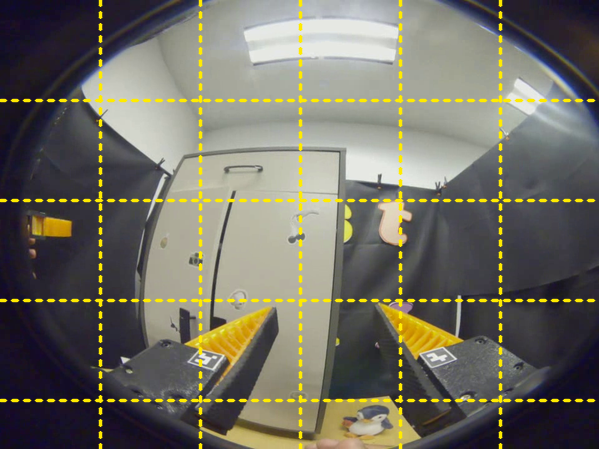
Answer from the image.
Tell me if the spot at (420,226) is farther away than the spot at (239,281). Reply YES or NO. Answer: YES
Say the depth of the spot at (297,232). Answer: Approx. 18 in
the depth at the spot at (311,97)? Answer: Approx. 65 in
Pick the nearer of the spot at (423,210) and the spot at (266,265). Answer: The spot at (266,265)
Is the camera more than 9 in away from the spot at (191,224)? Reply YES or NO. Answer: YES
